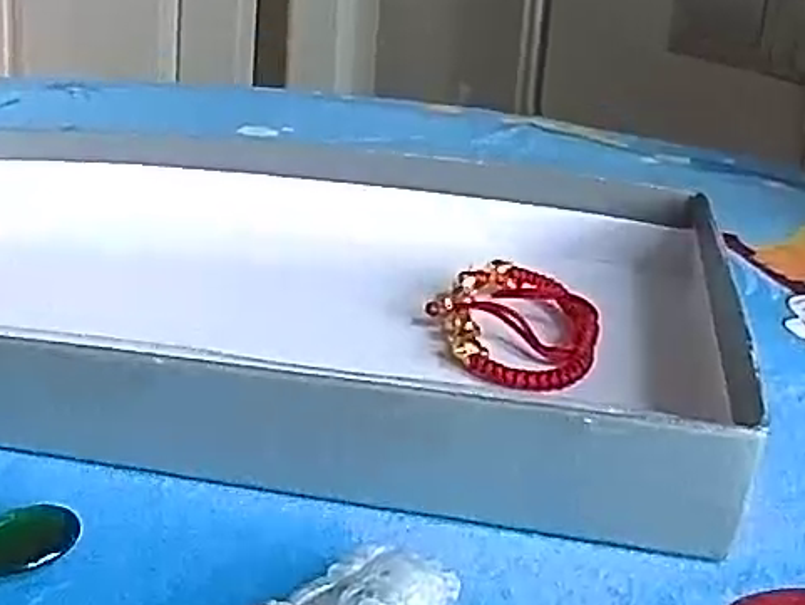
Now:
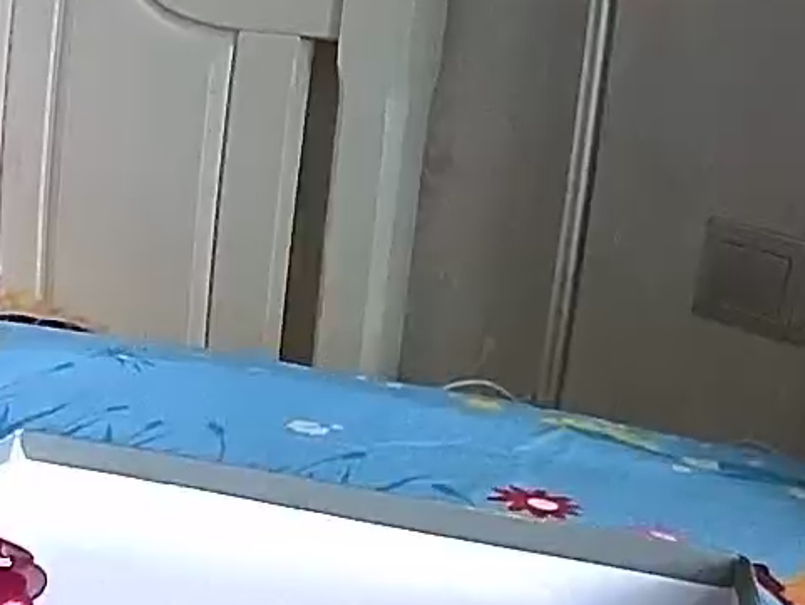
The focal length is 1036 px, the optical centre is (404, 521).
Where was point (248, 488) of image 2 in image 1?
[180, 156]
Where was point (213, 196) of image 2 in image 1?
out of view
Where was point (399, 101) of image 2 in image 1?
out of view
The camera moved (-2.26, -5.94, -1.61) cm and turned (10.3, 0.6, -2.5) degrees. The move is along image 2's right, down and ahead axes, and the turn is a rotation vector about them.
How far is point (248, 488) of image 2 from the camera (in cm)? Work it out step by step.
In image 1: (180, 156)
Lens distortion: too large to triangulate
Estimated depth: about 39.4 cm
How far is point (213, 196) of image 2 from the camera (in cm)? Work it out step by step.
In image 1: out of view, so can't triangulate
Estimated depth: about 98.9 cm
